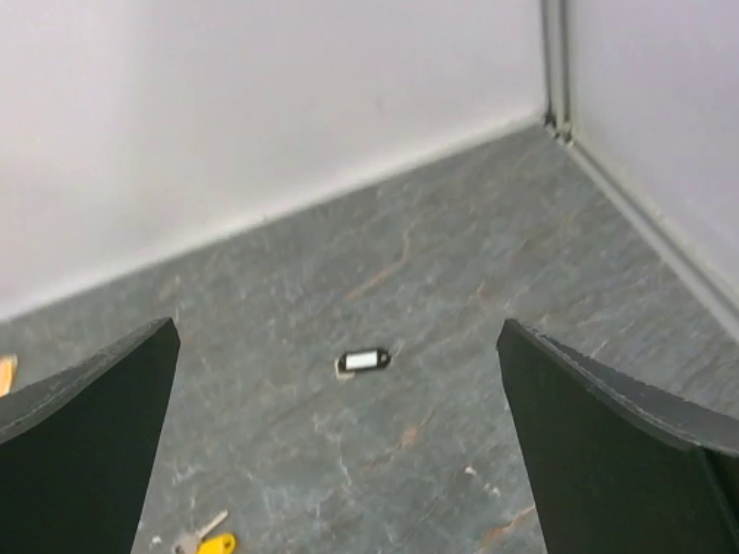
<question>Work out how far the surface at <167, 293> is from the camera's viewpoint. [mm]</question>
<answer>674 millimetres.</answer>
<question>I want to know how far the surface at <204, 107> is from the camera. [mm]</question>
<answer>624 millimetres.</answer>
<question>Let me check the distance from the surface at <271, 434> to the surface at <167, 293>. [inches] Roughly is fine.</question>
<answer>10 inches.</answer>
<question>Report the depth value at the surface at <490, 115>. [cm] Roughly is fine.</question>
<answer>71 centimetres.</answer>
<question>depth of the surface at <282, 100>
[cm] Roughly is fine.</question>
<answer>64 centimetres.</answer>
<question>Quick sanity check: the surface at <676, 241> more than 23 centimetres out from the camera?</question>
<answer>Yes.</answer>
